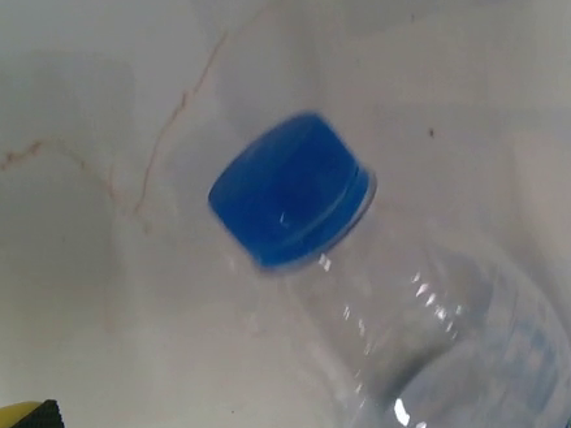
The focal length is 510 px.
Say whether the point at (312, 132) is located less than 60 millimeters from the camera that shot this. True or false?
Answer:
false
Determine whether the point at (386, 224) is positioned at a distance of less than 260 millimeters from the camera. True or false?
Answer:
true
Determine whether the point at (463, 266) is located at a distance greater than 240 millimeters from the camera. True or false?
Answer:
false
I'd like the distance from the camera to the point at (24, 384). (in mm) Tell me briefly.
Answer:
That's 121 millimeters.
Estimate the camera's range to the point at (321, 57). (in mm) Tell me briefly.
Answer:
Depth: 134 millimeters.
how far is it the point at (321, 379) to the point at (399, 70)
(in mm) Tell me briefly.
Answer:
They're about 93 millimeters apart.
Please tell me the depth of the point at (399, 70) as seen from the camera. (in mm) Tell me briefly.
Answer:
About 144 millimeters.
